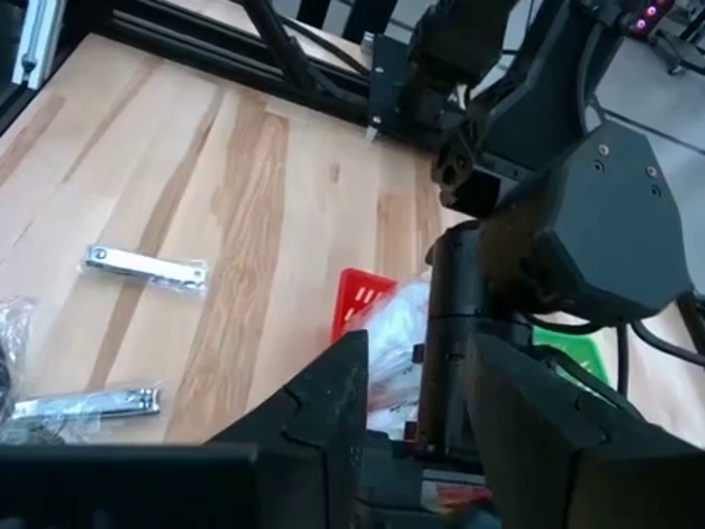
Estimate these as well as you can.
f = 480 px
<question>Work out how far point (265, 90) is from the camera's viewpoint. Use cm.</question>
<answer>54.4 cm</answer>
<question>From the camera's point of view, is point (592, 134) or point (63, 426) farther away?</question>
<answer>point (63, 426)</answer>
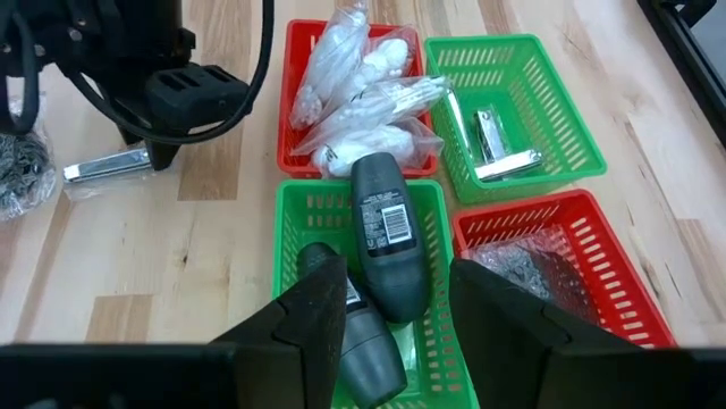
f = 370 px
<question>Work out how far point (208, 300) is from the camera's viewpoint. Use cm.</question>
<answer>26.2 cm</answer>
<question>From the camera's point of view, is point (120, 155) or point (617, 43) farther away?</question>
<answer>point (617, 43)</answer>
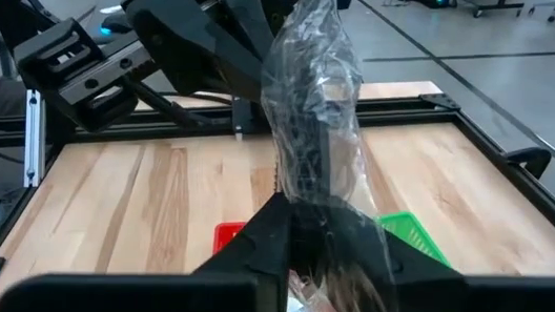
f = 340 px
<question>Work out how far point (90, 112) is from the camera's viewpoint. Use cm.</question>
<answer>18.5 cm</answer>
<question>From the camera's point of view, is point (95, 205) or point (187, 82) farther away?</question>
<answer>point (95, 205)</answer>
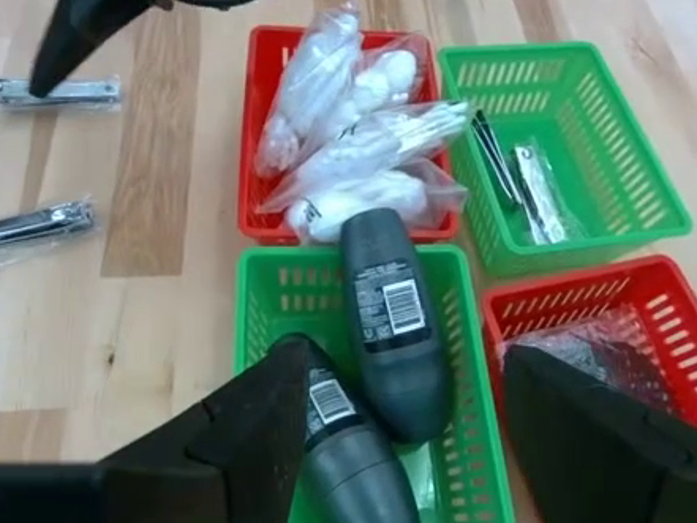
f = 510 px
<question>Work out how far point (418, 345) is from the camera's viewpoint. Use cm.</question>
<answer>23.1 cm</answer>
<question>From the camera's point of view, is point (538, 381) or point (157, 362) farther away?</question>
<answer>point (157, 362)</answer>
